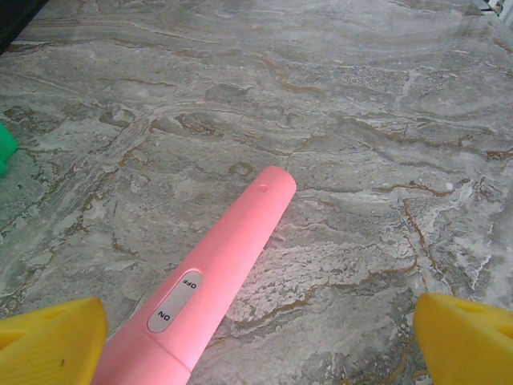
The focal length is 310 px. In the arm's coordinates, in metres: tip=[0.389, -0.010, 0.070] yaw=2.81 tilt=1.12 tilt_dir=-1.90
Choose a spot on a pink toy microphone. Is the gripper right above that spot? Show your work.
Pink toy microphone: at (155, 350)
Going straight down, the gripper lands at: (263, 350)
Error right in the image ≈ -0.033 m
Error up in the image ≈ -0.009 m
Image right, in the arm's axes = (cos(yaw), sin(yaw)) = (cos(2.81), sin(2.81)) = (-0.946, 0.326)
Image up, in the arm's axes = (-sin(yaw), cos(yaw)) = (-0.326, -0.946)
Move = error right * image right + error up * image up = -0.033 * (-0.946, 0.326) + (-0.009) * (-0.326, -0.946) = (0.034, -0.002) m
Goal = tip + move = (0.389, -0.010) + (0.034, -0.002) = (0.423, -0.012) m
Length of the move = sqrt(0.034^2 + (-0.002)^2) = 0.034 m
Lined up (within 0.02 m)? 0.034 >= 0.02, so no
